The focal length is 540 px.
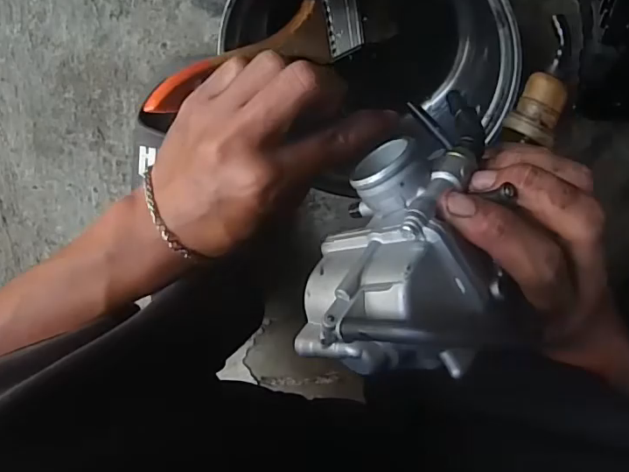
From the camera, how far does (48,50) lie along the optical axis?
399 mm

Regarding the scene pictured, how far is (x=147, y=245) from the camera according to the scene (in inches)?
10.89

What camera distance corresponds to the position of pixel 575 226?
0.594 ft

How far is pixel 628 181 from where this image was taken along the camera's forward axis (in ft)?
1.425

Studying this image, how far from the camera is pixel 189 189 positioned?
25.3cm

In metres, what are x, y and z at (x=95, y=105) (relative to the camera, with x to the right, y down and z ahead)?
(-0.188, -0.112, 0.428)

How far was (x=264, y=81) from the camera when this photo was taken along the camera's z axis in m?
0.232

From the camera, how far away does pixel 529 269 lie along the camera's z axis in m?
0.185

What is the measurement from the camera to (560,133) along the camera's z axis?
413mm

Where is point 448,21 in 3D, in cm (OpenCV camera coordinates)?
(10.2, -15.6, 36.7)

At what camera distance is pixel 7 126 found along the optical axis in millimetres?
442
